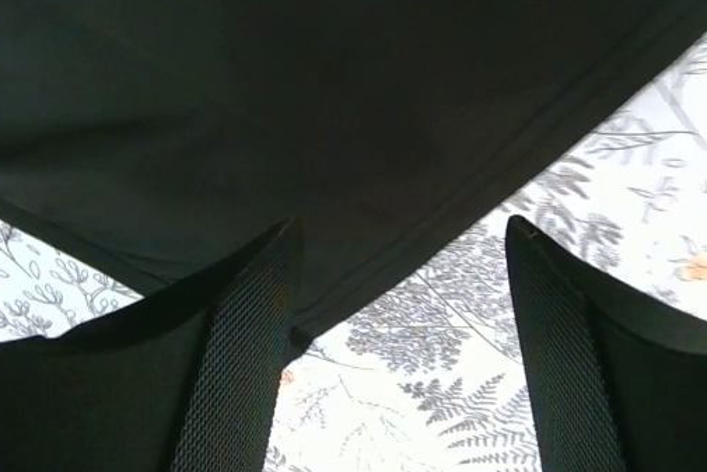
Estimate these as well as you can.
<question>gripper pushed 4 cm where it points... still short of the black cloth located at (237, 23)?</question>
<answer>yes</answer>
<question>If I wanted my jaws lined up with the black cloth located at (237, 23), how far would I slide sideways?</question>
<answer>left 5.4 cm</answer>
